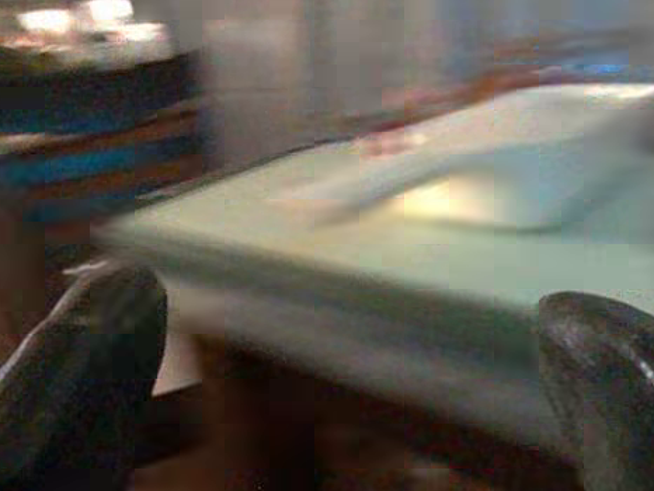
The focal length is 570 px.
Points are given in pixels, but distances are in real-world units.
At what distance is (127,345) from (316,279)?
0.205m

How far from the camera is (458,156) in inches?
11.06

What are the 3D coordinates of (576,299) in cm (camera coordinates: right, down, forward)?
(4.0, 0.9, 9.3)

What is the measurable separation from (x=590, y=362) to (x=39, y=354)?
0.074m

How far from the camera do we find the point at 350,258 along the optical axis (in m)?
0.294

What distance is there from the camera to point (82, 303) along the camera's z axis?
3.08 inches

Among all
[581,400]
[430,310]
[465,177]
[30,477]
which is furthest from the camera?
[465,177]

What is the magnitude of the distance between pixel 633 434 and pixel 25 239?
3.281ft

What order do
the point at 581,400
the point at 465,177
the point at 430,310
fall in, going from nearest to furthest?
the point at 581,400 < the point at 430,310 < the point at 465,177

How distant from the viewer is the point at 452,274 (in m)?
0.268

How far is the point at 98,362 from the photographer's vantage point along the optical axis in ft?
0.227

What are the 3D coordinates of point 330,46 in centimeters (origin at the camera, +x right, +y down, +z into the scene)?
(0.5, -32.4, 94.0)

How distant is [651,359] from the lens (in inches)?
2.82

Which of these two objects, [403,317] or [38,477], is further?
[403,317]

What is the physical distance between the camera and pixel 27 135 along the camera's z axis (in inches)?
36.22

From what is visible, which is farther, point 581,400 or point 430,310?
point 430,310

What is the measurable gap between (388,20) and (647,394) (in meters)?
0.885

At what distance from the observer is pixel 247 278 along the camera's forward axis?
0.307 metres

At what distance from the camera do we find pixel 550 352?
9.5 cm

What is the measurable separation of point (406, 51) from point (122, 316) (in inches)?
34.18

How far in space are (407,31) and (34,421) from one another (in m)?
0.890

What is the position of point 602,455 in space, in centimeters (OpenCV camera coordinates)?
(3.9, 3.0, 8.0)

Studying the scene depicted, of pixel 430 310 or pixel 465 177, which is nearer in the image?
pixel 430 310
